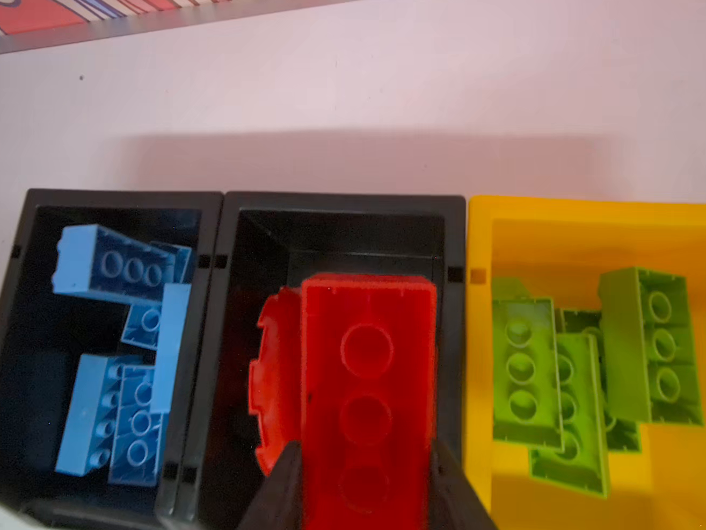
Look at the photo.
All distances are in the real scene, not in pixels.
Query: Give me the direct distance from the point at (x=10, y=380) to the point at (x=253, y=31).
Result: About 28.6 cm apart.
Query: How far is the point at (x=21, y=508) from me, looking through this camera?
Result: Maybe 21.1 cm.
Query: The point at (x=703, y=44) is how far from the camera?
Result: Close to 24.0 cm.
